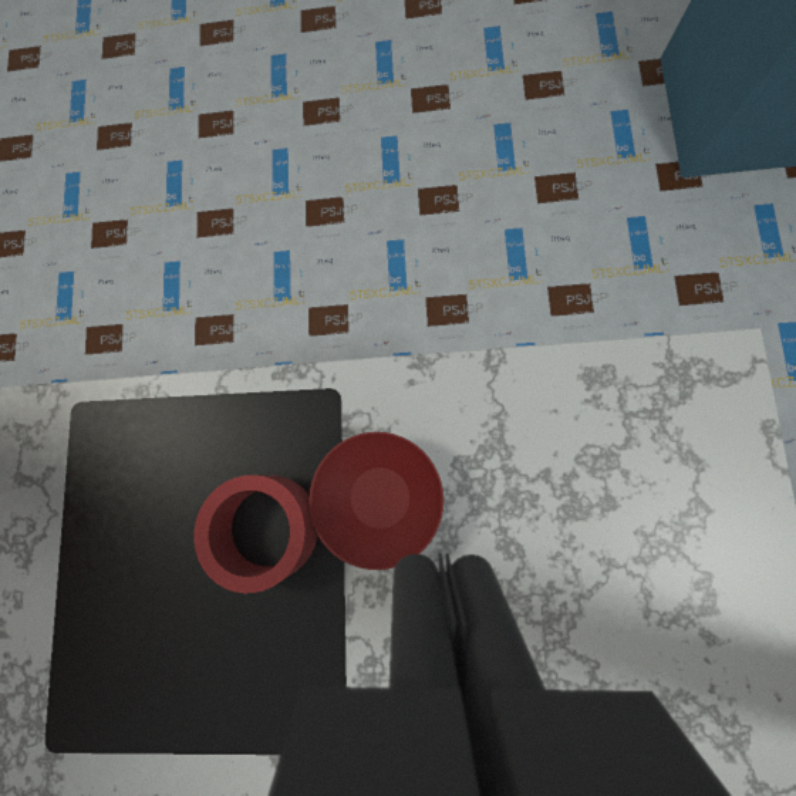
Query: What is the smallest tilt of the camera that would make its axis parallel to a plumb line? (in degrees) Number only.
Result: 11
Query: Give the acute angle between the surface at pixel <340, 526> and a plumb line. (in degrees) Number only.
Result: 47
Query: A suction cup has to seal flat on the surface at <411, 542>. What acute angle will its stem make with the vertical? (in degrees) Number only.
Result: 45
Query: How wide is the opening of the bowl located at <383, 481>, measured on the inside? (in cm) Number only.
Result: 12.0
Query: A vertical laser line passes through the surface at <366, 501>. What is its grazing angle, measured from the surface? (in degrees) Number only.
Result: 90
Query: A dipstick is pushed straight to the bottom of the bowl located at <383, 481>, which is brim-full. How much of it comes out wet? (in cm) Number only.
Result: 3.0
